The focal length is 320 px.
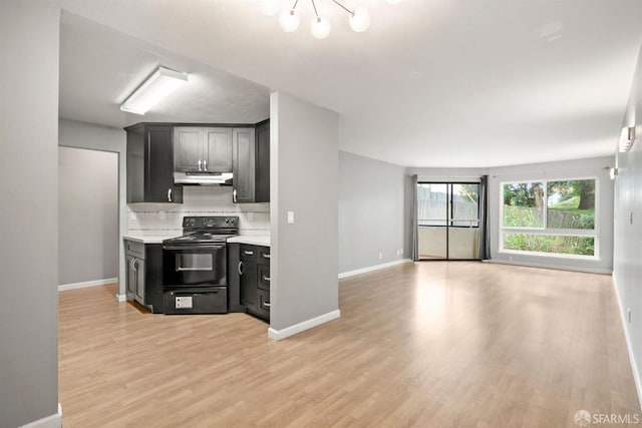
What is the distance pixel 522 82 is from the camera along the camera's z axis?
296 cm

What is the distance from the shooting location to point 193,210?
4770 mm

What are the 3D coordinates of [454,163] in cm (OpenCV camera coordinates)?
(333, -125, 787)

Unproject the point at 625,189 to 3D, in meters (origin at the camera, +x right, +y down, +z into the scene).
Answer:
(3.37, -0.27, 3.50)

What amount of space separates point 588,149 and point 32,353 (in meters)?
8.09

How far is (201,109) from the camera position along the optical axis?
12.3 ft

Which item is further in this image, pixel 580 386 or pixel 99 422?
pixel 580 386

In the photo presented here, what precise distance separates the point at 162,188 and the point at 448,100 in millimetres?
3792

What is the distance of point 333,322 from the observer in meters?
3.68

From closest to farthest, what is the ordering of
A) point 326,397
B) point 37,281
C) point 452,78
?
point 37,281 < point 326,397 < point 452,78

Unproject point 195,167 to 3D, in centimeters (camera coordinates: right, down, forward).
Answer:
(-172, -63, 432)

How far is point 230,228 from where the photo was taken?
184 inches

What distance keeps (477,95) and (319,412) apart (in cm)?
325

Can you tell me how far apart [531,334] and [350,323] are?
6.26 feet

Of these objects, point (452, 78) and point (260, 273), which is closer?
point (452, 78)

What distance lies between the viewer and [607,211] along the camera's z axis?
6.58 m

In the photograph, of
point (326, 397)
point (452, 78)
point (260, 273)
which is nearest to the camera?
point (326, 397)

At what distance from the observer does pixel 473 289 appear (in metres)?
5.32

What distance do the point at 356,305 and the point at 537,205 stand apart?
19.4 feet

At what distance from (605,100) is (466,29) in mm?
2485

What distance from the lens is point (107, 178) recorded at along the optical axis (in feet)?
18.9

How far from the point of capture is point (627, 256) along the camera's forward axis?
3328 mm

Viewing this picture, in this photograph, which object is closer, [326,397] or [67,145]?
[326,397]
